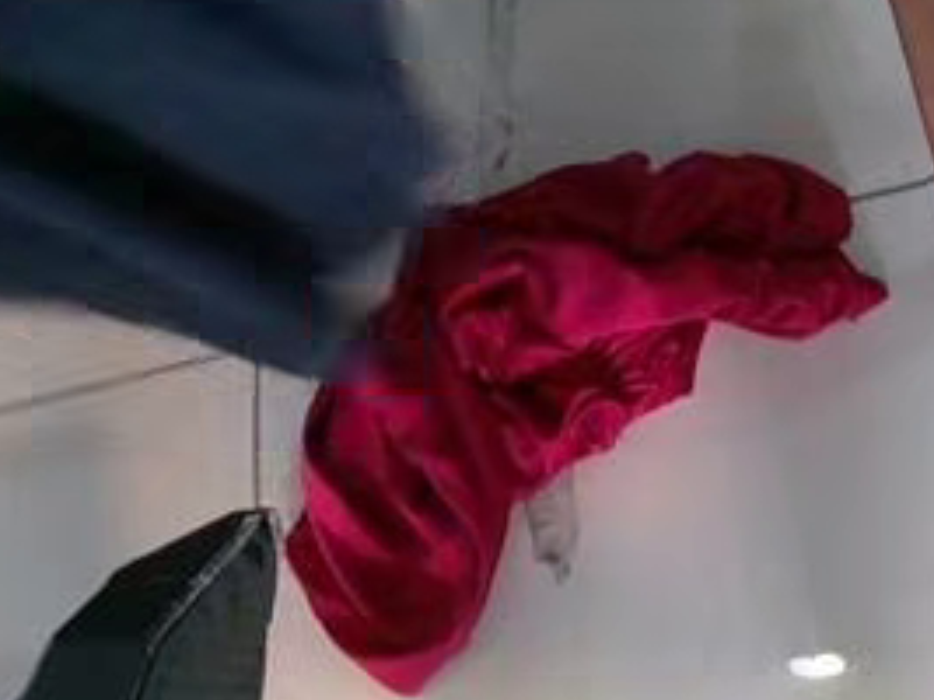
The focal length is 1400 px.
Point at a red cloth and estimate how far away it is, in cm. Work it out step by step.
Pixel: (547, 316)
Opposite edges: (294, 570), (777, 161)
Size in the image = sqrt((777 - 294)^2 + (570 - 161)^2) = 633 px
Actual size: about 38.0 cm
Depth = focal length * actual size / size in the image = 1400 * 38.0 / 633 = 84.0 cm
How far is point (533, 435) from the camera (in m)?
0.794
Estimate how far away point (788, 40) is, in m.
0.872
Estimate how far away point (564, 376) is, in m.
0.794
